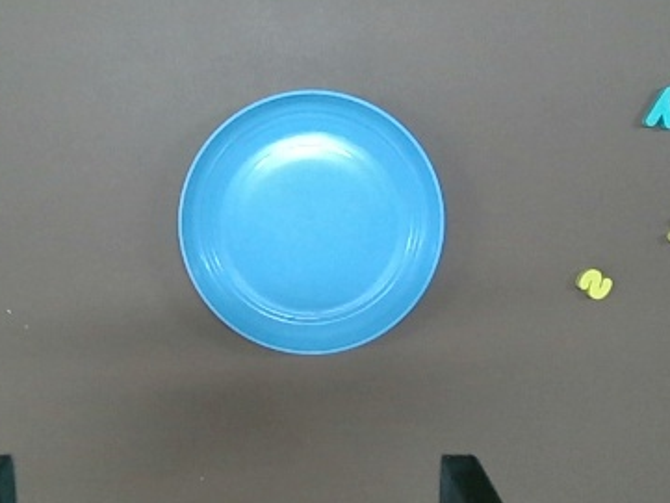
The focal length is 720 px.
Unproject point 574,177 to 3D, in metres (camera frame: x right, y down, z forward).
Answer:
(0.185, -0.059, 0.573)

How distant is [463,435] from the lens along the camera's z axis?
0.593 metres

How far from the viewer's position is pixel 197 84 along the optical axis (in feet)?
1.758

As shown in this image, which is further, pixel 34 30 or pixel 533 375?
pixel 533 375

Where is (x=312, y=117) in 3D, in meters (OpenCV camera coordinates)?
(-0.017, -0.101, 0.536)

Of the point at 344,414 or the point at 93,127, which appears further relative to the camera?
the point at 344,414

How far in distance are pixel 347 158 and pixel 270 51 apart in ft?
0.333

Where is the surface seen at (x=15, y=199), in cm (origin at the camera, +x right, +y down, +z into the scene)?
(-24.6, -4.0, 53.5)

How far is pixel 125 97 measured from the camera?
0.532 meters

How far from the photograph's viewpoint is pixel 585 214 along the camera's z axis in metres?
0.578

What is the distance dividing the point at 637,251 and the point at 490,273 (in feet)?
0.385

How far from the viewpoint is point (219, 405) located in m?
0.572

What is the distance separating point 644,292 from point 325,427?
0.274 m

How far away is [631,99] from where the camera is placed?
0.569m

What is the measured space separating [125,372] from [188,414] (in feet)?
0.197

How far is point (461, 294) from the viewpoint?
0.578 meters

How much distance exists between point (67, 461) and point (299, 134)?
31.7 cm

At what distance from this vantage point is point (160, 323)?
559mm

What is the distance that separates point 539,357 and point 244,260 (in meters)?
0.246

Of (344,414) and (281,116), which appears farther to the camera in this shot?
(344,414)

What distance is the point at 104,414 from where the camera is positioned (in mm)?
564
